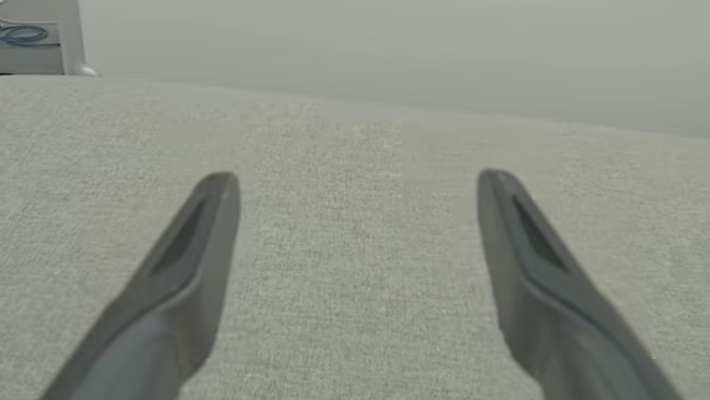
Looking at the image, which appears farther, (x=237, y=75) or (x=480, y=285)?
(x=237, y=75)

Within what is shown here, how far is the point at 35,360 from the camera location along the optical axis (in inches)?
9.59

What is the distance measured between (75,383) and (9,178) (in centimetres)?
32.2

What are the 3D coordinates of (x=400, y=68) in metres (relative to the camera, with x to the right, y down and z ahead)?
(0.053, -0.155, 0.704)

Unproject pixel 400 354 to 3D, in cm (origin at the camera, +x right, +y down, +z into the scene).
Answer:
(1.9, 6.6, 26.5)

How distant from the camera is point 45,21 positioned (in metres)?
1.465

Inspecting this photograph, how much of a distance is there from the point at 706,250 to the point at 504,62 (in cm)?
39.5

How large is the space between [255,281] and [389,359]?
73 mm

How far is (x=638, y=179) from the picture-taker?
40.6cm

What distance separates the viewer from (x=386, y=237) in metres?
0.323

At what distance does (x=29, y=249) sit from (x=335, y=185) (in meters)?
0.166

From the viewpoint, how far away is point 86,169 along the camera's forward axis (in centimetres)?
35.0

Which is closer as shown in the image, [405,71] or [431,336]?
[431,336]

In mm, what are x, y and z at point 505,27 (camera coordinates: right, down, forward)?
(168, -193, 667)

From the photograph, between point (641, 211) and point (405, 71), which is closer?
point (641, 211)

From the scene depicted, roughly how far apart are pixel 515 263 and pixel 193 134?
33.6 cm

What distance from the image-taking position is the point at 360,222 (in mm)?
331

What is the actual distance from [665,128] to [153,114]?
0.606 m

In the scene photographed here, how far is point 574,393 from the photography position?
74mm

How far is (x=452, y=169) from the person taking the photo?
38.9 cm

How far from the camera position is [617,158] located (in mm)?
432

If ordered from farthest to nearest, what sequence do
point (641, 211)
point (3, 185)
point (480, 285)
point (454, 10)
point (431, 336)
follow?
point (454, 10)
point (641, 211)
point (3, 185)
point (480, 285)
point (431, 336)

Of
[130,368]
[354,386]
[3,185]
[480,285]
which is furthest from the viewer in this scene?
[3,185]
